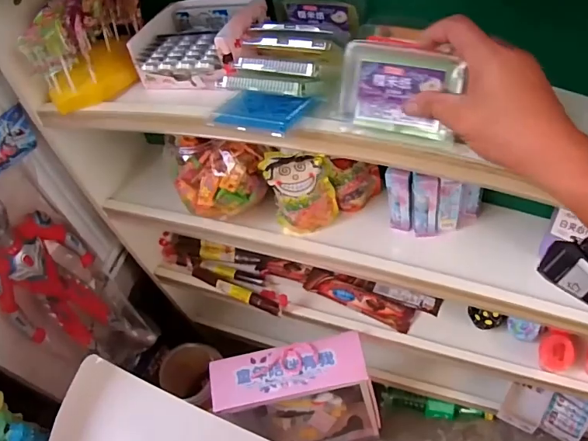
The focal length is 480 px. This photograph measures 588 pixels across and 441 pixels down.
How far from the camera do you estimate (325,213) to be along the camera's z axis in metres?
0.626

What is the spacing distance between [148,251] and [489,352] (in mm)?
663

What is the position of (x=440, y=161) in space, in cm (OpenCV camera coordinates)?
(11.9, -5.2, 38.4)

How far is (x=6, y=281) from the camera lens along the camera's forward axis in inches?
26.82

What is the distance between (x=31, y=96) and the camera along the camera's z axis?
573mm

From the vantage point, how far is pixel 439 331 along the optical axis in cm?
73.8

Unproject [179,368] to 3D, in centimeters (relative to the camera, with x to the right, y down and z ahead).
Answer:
(-24.7, 29.4, 94.9)

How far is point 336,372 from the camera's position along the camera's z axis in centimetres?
69.5

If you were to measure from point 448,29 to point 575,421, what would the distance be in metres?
0.805

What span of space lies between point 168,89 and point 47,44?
0.545 feet

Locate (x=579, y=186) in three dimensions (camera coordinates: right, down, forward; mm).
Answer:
(176, -29, 265)

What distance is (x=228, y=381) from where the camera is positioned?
28.54 inches

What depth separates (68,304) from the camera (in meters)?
0.799

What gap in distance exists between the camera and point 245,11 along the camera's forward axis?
0.478 m

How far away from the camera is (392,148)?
39.7cm
